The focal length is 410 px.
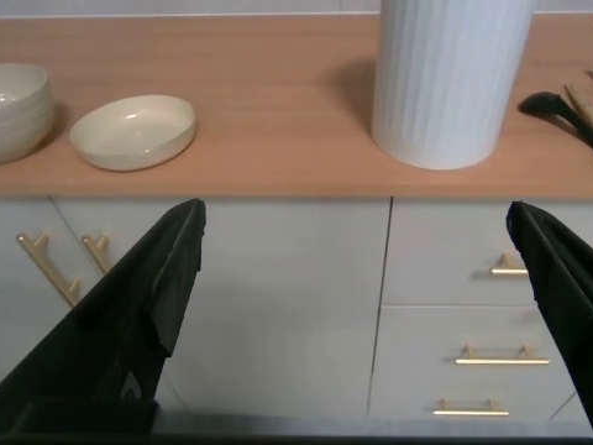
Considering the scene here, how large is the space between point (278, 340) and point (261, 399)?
0.280 metres

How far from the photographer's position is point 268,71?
552 millimetres

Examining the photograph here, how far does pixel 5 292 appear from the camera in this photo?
1.902 ft

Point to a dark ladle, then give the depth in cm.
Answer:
[550, 108], 43.5 cm

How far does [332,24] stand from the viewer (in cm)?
70.2

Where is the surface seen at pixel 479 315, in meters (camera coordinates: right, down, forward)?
(0.261, 0.133, 0.551)

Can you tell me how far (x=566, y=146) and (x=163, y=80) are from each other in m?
0.489

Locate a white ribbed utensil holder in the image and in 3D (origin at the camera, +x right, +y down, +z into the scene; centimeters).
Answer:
(451, 76), at (12.7, -12.0, 31.8)

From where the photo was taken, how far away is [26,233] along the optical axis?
1.577 ft

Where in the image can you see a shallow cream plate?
[134,130]

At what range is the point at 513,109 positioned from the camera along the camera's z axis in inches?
18.17

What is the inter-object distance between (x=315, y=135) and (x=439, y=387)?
0.565 meters

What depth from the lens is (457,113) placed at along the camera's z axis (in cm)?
33.7

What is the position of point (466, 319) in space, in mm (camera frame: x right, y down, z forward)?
(245, 140, 561)

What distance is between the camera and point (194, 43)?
0.640m

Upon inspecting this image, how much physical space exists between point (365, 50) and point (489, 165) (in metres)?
0.314

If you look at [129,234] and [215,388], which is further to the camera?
[215,388]

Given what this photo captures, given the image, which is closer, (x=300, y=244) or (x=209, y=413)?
(x=300, y=244)

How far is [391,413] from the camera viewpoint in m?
0.856

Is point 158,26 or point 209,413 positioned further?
point 209,413
